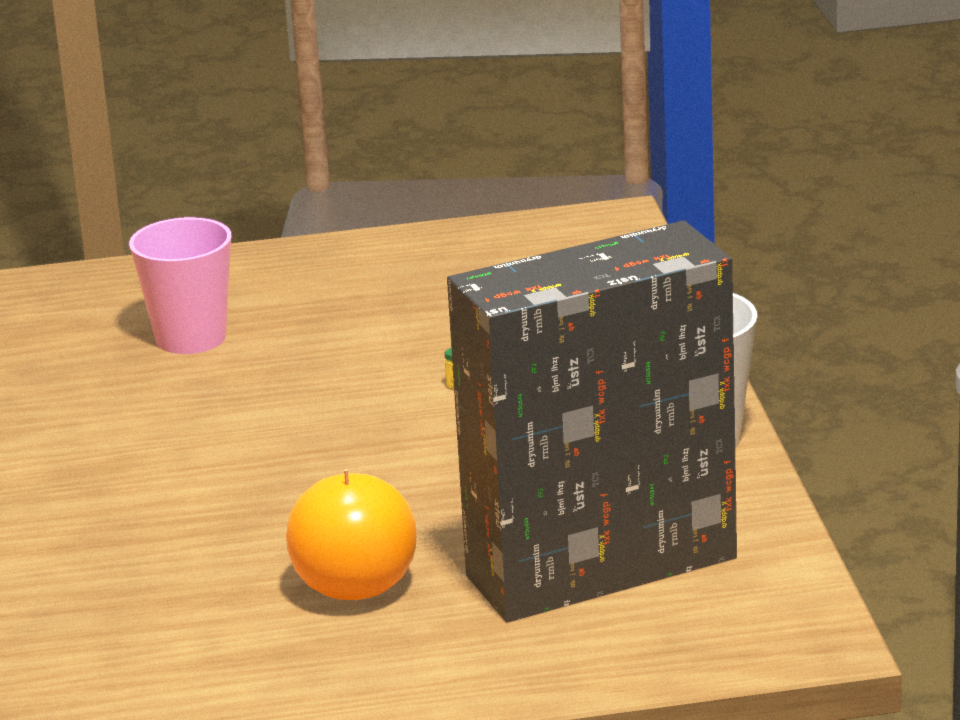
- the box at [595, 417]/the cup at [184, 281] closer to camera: box
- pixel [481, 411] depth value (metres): 1.83
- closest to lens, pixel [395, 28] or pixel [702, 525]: pixel [702, 525]
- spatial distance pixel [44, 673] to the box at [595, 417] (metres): 0.38
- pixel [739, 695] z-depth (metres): 1.80
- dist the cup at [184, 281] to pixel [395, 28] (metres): 1.33
